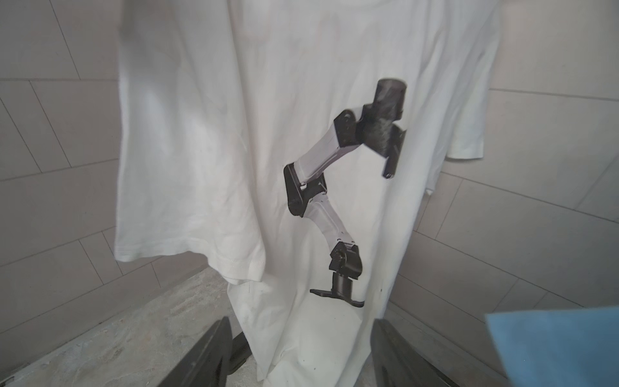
Along the viewing direction, how far away is pixel (81, 343)? Report lengths in inches. Digits only.
17.3
Which is the closer of the two, pixel (496, 255) or pixel (311, 53)?
pixel (311, 53)
distance camera pixel (58, 58)
Report lengths in inches. Digits only.
13.7
